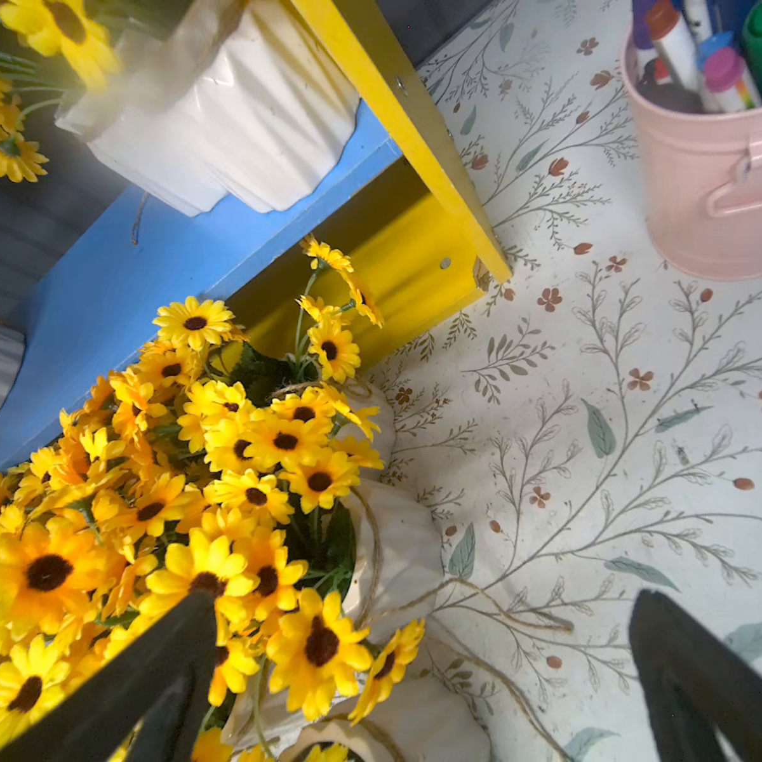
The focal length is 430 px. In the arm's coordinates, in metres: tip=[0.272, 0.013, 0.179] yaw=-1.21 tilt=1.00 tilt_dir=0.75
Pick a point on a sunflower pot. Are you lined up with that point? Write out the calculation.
Sunflower pot: pixel (227, 112)
Spot straight below the gripper: (593, 599)
Offset right in the image: about -0.090 m
Offset up in the image: about 0.183 m
Image right, in the arm's axes = (cos(yaw), sin(yaw)) = (cos(-1.21), sin(-1.21)) = (0.353, -0.936)
Image up, in the arm's axes = (-sin(yaw), cos(yaw)) = (0.936, 0.353)
Move = offset right * image right + offset up * image up = -0.090 * (0.353, -0.936) + 0.183 * (0.936, 0.353) = (0.140, 0.149) m
New position = tip + move = (0.272, 0.013) + (0.140, 0.149) = (0.412, 0.162) m
Length of the move = sqrt(0.140^2 + 0.149^2) = 0.204 m
Lined up (within 0.02 m)? 0.204 >= 0.02, so no
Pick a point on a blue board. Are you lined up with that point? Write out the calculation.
Blue board: pixel (87, 313)
Spot straight below the gripper: (593, 599)
Offset right in the image: about -0.338 m
Offset up in the image: about 0.191 m
Image right, in the arm's axes = (cos(yaw), sin(yaw)) = (cos(-1.21), sin(-1.21)) = (0.353, -0.936)
Image up, in the arm's axes = (-sin(yaw), cos(yaw)) = (0.936, 0.353)
Move = offset right * image right + offset up * image up = -0.338 * (0.353, -0.936) + 0.191 * (0.936, 0.353) = (0.059, 0.384) m
New position = tip + move = (0.272, 0.013) + (0.059, 0.384) = (0.331, 0.397) m
Length of the move = sqrt(0.059^2 + 0.384^2) = 0.389 m
Lined up (within 0.02 m)? 0.389 >= 0.02, so no
